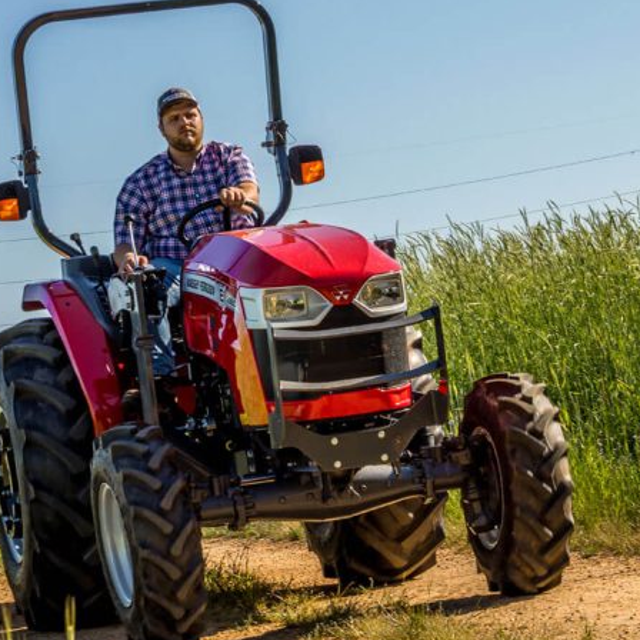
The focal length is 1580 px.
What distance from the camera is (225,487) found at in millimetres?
6011

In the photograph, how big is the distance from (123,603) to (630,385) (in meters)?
3.79

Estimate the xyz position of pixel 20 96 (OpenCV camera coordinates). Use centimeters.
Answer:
(-144, -108, 763)

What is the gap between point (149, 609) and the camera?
584cm

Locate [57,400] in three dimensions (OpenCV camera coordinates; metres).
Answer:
(-1.15, 0.35, 6.92)

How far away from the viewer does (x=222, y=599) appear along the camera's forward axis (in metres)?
7.37

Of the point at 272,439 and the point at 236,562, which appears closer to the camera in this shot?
the point at 272,439

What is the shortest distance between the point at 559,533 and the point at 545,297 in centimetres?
443

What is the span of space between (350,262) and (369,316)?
0.73 ft

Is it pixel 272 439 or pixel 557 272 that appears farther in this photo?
pixel 557 272

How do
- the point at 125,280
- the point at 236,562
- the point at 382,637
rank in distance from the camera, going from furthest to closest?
1. the point at 236,562
2. the point at 125,280
3. the point at 382,637

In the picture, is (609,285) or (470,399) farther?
(609,285)

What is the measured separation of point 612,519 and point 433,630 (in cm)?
253

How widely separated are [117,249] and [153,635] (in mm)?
1773

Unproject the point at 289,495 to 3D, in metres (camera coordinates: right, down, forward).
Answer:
(-0.12, 0.67, 6.02)

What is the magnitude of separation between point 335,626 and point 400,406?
892 mm

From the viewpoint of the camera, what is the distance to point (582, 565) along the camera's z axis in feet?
23.8

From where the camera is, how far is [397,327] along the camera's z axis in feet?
20.5

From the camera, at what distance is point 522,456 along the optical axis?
6.11 m

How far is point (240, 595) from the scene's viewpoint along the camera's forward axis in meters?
7.34

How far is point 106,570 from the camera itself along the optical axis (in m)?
6.41

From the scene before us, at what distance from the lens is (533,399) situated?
6.25 meters

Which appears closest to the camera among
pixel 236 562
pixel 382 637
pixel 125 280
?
pixel 382 637
